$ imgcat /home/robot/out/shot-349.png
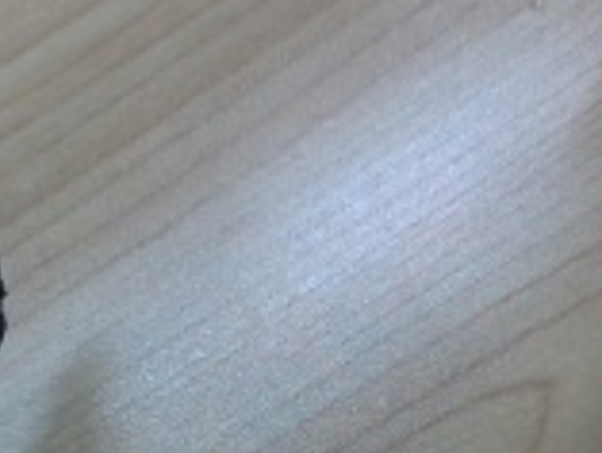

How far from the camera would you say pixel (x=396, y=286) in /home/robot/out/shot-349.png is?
Its depth is about 0.131m.
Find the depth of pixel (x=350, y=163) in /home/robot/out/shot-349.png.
Roughly 0.140m from the viewpoint.
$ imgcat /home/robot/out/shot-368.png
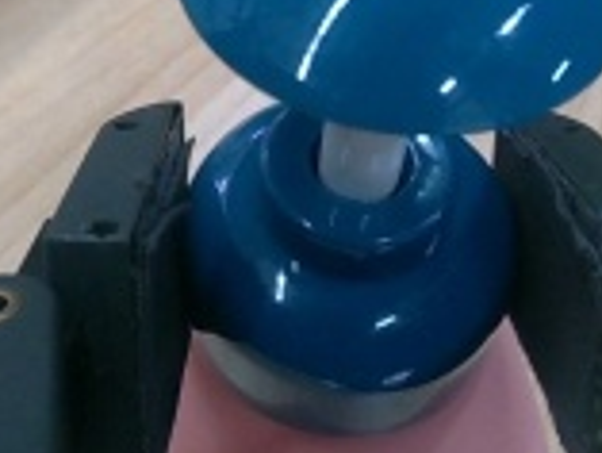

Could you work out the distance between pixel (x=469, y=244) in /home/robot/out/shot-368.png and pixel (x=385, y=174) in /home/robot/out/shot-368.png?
I'd say 0.016m.
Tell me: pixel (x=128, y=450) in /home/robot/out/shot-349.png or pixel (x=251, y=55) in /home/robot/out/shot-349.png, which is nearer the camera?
Pixel (x=128, y=450) in /home/robot/out/shot-349.png, by the look of it.
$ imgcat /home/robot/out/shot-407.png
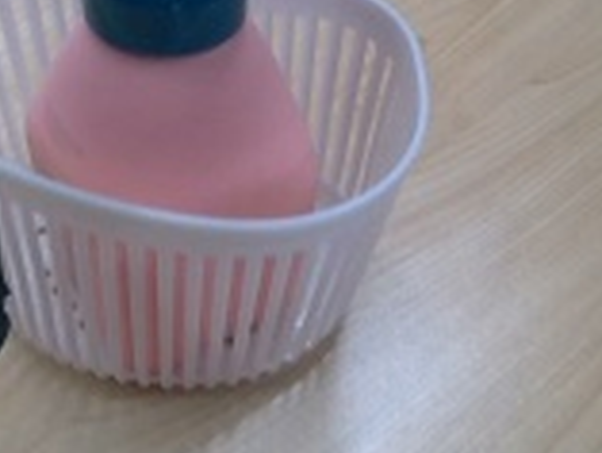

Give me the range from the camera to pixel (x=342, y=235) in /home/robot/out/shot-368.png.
0.087m, roughly.
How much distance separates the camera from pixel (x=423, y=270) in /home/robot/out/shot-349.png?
Depth: 0.132m.
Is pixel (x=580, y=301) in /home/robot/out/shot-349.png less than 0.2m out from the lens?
yes
